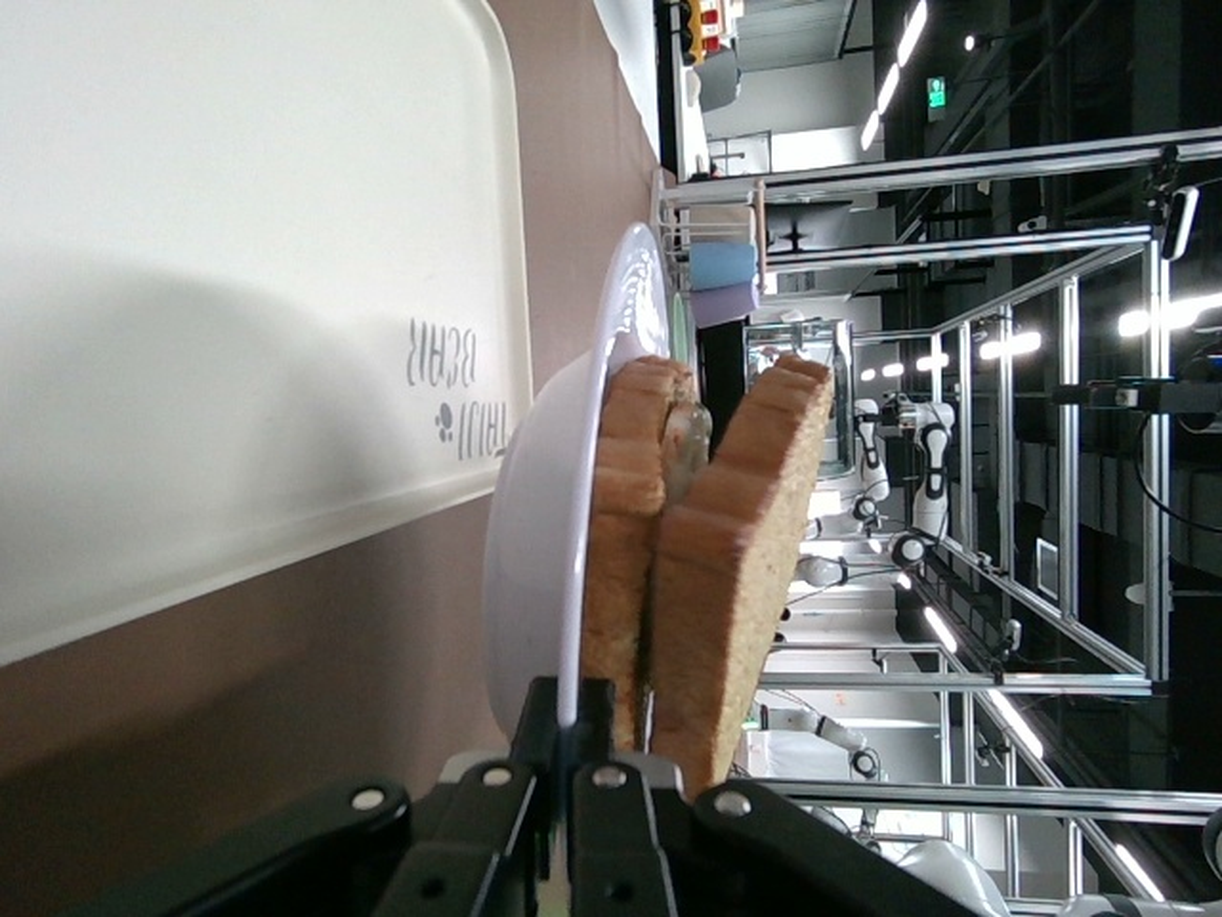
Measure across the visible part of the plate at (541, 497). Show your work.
True size ≈ 12.8 cm
Edge pixels: (502, 729), (632, 226)
Apparent size = √((632 − 502)² + (729 − 226)²) = 520 px
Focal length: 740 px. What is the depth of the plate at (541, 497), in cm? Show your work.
Distance from the camera = focal length × true size ÷ apparent size = 740 × 12.8 ÷ 520 = 18.2 cm
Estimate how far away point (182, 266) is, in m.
0.191
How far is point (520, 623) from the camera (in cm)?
16.4
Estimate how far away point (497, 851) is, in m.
0.098
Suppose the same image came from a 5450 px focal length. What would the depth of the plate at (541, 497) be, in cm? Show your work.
Distance from the camera = focal length × true size ÷ apparent size = 5450 × 12.8 ÷ 520 = 134.2 cm
